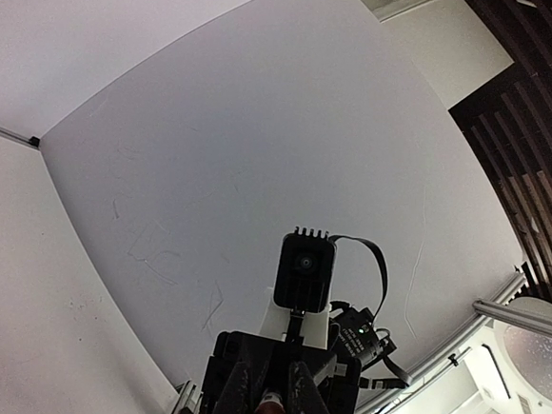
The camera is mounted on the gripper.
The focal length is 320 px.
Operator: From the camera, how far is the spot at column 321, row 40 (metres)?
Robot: It's about 0.775 metres away.
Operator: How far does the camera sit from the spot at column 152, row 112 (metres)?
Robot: Its depth is about 0.744 metres.
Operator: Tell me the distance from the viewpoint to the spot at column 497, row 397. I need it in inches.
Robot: The depth is 128.0 inches.
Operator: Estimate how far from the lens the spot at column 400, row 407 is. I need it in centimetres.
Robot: It's about 343.8 centimetres away.
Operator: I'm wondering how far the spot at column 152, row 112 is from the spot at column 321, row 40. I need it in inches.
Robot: 18.7 inches or so.
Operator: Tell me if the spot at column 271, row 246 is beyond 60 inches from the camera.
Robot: No
